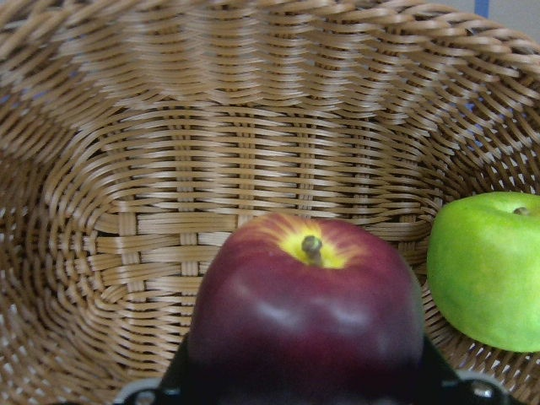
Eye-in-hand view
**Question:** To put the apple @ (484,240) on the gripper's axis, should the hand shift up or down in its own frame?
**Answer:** up

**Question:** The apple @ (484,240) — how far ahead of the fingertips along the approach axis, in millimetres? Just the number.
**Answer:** 25

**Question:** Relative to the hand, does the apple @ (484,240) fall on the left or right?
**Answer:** right

